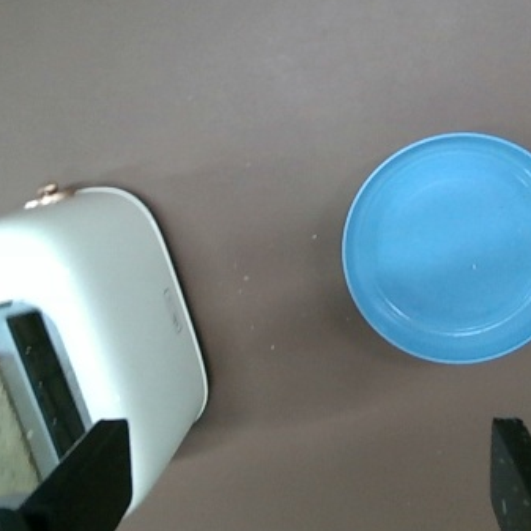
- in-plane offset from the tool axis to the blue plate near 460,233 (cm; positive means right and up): +10, +0
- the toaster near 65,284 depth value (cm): 39
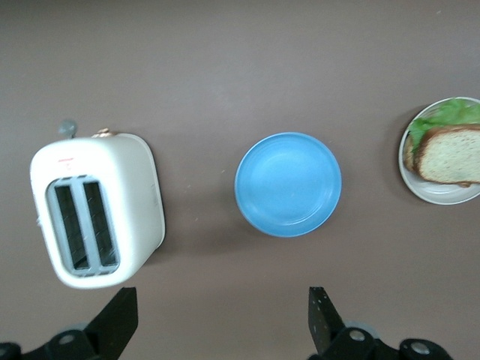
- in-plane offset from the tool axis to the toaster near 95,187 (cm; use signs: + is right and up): -20, +3
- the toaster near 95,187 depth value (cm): 42
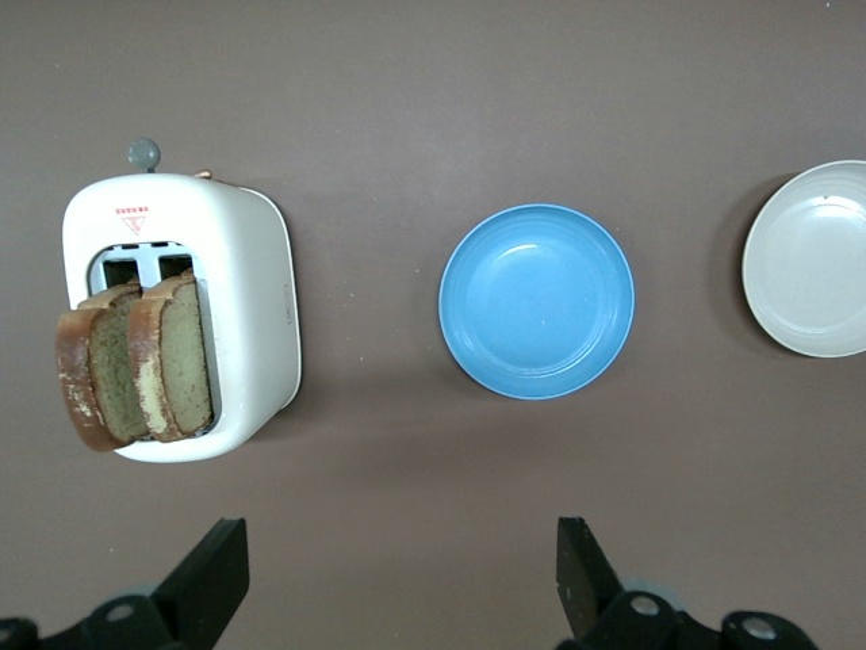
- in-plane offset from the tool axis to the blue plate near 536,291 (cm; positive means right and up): +11, +7
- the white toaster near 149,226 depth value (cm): 38
